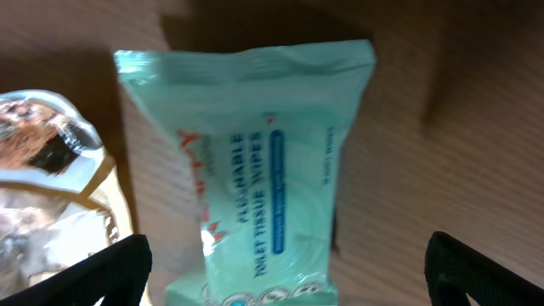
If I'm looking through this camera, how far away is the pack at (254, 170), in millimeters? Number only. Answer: 91
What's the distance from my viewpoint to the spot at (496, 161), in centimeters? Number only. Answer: 12.6
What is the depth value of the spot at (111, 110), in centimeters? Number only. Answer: 12.2
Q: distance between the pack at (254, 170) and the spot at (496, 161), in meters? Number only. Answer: 0.114
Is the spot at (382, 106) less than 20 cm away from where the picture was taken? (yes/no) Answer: Yes.
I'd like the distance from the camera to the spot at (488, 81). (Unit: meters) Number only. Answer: 0.110
